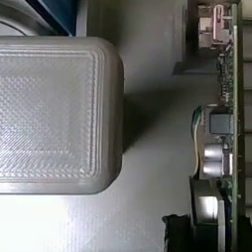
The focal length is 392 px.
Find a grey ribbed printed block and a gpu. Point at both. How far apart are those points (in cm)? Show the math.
Grey ribbed printed block: pixel (39, 113), depth ≈ 6.8 cm
Gpu: pixel (231, 128), depth ≈ 12.5 cm
Gap across the image ≈ 4.2 cm
Depth gap = 12.5 - 6.8 = 5.7 cm
Straight-line distance = sqrt(gap across the image^2 + depth gap^2) = sqrt(4.2^2 + 5.7^2) = 7.1 cm
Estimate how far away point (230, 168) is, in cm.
12.6
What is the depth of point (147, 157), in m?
0.206
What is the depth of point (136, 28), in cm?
21.6
